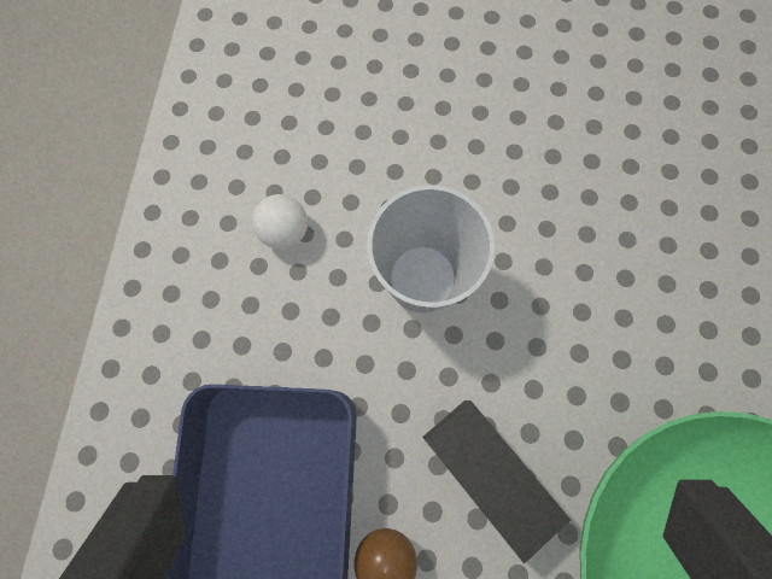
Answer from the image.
Operator: How far is the bowl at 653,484 displaced sideways from the gripper fingers? Use a full sentence.
Robot: Lining my fingers up with the bowl takes a sideways move of 18.7 cm to the right.
Operator: Tell the distance of the fingers tips to the block. Use a full sentence.
Robot: The gap from the gripper tips to the block is around 26.1 cm.
Operator: Work out how far the gripper fingertips are from the cup. Use a full sentence.
Robot: The straight-line distance between the gripper tips and the cup is 31.4 cm.
Operator: Is the tray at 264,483 located at the right of the gripper, in this picture?
Robot: nope
Operator: How much do the fingers need to go left or right to get in line with the ball at 280,221? Use a full sentence.
Robot: The lateral offset of the ball at 280,221 from the gripper fingertips is 8.3 cm to the left.
Operator: How far is the tray beyond where the jaws currently end, along the gripper axis? Use a full sentence.
Robot: The tray lies ahead of the gripper tips, along the gripper axis, by 21.8 cm.
